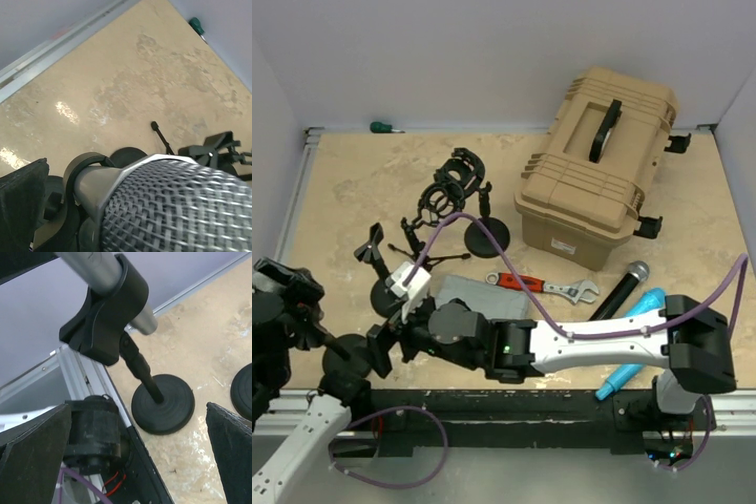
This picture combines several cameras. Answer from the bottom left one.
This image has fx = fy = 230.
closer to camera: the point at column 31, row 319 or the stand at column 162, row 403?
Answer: the stand at column 162, row 403
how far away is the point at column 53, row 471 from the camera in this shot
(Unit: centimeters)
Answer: roughly 10.8 cm
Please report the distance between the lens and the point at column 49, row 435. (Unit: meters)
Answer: roughly 0.107 m
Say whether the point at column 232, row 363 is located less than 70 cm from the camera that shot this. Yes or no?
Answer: yes
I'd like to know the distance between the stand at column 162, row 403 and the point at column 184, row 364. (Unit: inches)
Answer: roughly 3.6 in
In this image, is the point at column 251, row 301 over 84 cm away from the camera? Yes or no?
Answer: no
